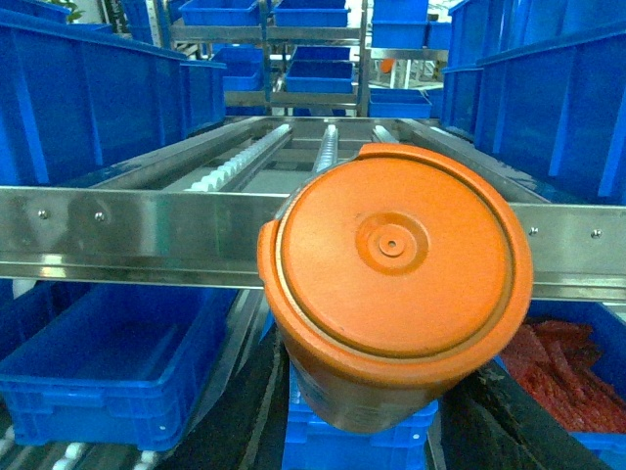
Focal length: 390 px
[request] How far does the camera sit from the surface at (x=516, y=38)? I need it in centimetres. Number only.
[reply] 73
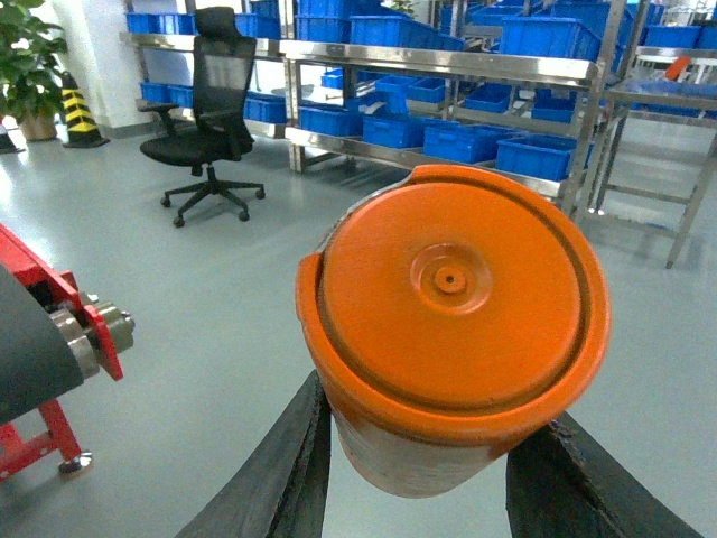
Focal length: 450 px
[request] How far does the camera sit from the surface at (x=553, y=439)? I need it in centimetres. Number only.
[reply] 8
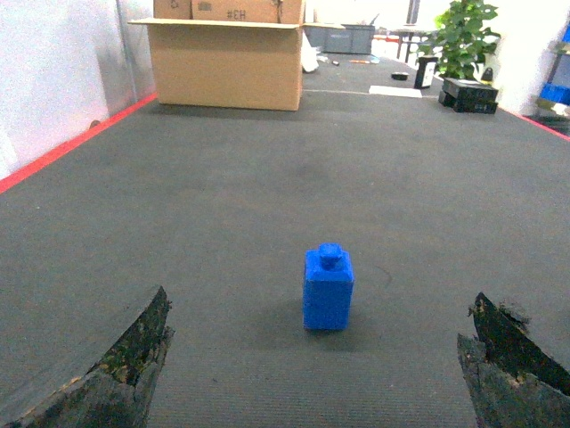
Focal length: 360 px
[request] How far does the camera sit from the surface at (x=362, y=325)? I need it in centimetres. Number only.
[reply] 38
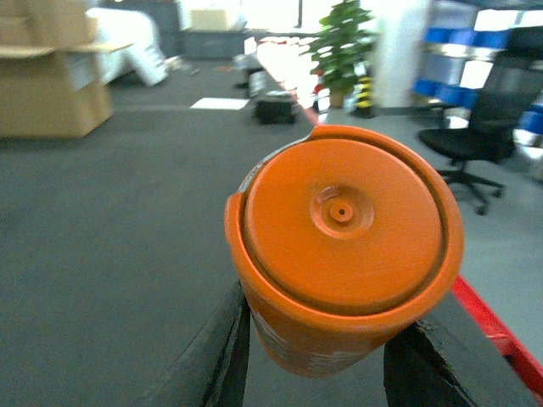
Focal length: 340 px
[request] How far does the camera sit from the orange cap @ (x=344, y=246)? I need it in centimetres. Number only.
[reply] 7
